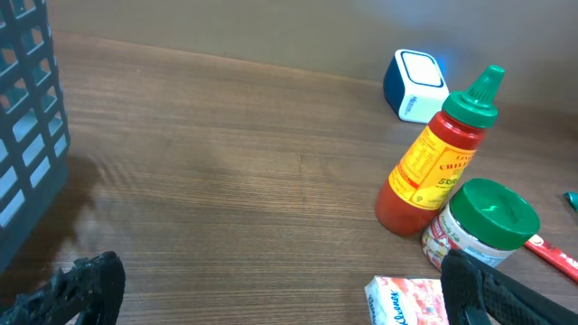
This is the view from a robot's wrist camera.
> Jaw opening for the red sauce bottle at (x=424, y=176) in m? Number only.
0.048
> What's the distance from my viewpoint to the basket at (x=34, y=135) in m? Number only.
0.215
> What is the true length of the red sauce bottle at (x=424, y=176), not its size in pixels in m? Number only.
0.179
